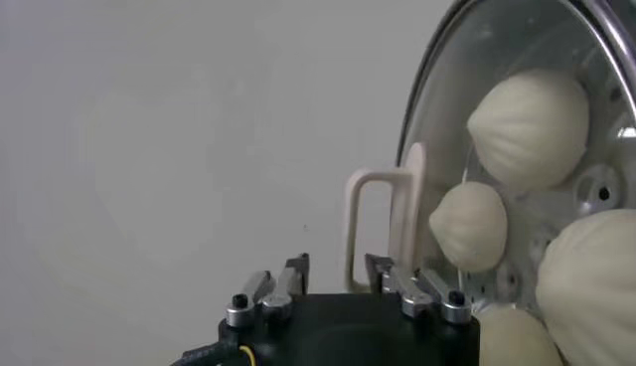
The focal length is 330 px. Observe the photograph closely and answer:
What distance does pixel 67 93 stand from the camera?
53.1cm

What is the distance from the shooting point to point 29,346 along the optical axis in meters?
0.56

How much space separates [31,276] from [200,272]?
293 mm

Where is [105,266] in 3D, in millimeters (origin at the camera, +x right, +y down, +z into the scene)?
(-365, 135, 548)

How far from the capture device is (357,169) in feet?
1.75

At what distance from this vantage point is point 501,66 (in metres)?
0.24

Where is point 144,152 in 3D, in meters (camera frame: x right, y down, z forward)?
(-0.291, -0.055, 0.536)

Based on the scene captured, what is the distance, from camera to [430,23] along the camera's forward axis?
516 mm

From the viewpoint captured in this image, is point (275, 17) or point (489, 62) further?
point (275, 17)

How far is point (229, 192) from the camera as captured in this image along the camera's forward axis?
534mm

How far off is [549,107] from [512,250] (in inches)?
4.60

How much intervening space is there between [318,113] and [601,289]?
1.468 feet

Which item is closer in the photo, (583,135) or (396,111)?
(583,135)

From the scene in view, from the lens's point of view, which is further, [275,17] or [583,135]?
[275,17]

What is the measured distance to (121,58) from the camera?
52.6 centimetres

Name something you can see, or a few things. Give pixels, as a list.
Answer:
- handle (384, 228)

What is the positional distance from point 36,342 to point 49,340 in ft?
0.07

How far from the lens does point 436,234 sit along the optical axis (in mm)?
287
